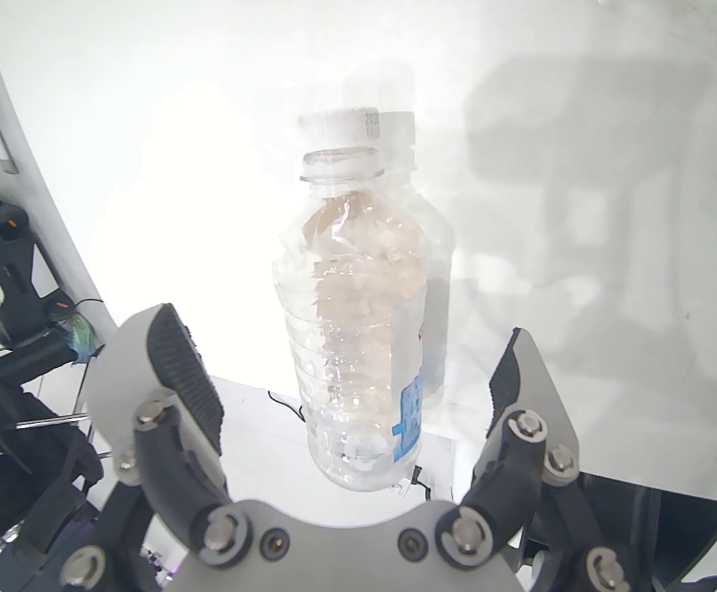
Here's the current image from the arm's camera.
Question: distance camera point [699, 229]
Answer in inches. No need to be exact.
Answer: 5 in.

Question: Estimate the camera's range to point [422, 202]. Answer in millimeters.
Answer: 150 mm.

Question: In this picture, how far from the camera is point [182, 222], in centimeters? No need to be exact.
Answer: 21 cm.

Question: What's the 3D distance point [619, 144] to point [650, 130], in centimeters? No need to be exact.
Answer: 1 cm.

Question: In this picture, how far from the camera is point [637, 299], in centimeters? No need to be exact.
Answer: 14 cm.

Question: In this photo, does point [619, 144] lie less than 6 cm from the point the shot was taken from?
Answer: Nope.

